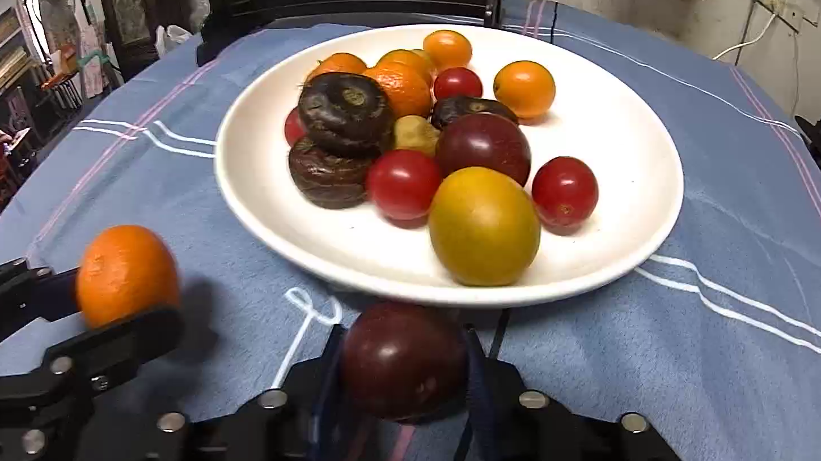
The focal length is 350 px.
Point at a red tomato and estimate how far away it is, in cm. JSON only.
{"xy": [403, 180], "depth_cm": 13.4}
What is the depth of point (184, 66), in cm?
33.2
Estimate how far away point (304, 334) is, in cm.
12.9
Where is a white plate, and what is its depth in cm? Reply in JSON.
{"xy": [599, 122], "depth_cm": 19.1}
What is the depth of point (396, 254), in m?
0.14
